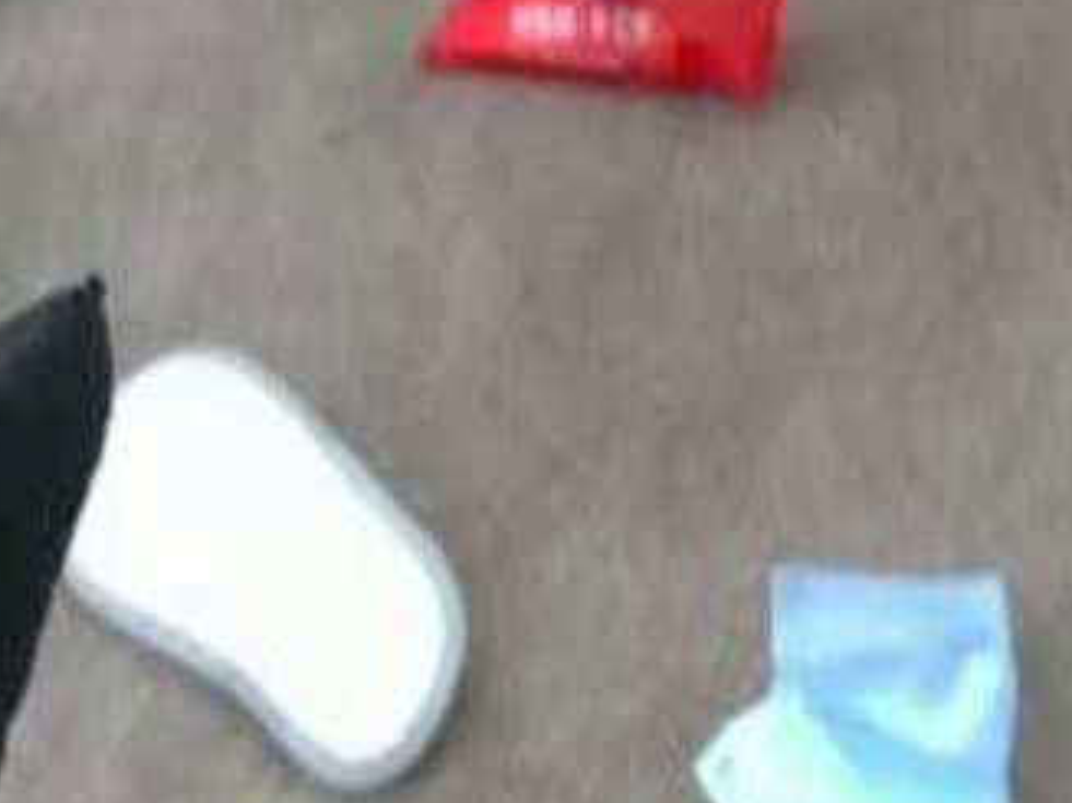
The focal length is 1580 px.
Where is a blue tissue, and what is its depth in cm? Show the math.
Pixel: (863, 778)
Opposite edges: (699, 780), (1007, 791)
Apparent size = √((1007 - 699)² + (791 - 780)²) = 308 px
True size ≈ 10.5 cm
Distance from the camera = focal length · true size / apparent size = 1580 · 10.5 / 308 = 53.9 cm
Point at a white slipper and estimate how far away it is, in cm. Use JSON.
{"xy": [240, 548], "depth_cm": 67.9}
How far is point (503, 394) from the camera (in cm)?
74.3
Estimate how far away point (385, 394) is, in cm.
76.7
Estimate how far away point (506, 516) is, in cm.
69.6
